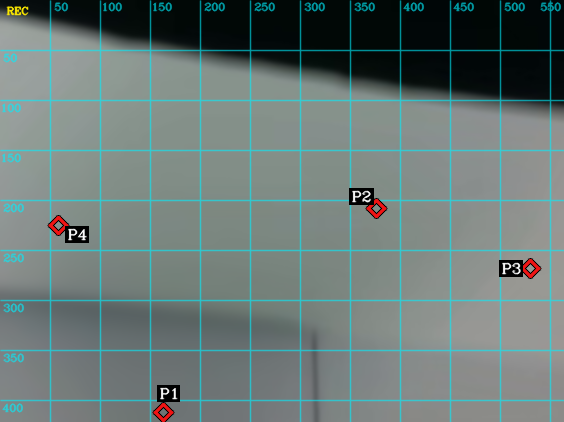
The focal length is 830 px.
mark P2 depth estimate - 24.7 in
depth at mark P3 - 28.4 in
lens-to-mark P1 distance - 30.5 in
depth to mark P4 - 25.8 in
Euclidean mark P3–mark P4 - 15.5 in
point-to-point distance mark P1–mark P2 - 11.8 in
